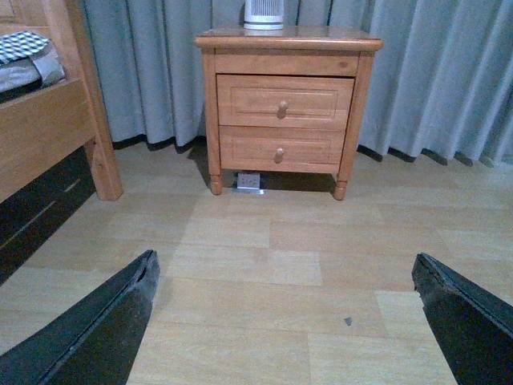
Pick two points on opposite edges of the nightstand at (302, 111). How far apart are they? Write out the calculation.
Real span ≈ 43.3 cm
Opposite edges: (205, 108), (362, 114)
Apparent span = sqrt((362 - 205)^2 + (114 - 108)^2) = 157 px
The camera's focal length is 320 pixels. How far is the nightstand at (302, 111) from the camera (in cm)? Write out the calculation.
Distance = focal length * real span / apparent span = 320 * 43.3 / 157 = 88.3 cm
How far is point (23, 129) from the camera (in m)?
0.65
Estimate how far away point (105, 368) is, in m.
0.07
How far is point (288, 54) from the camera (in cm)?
81.4
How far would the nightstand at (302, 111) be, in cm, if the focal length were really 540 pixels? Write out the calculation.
Distance = focal length * real span / apparent span = 540 * 43.3 / 157 = 148.9 cm
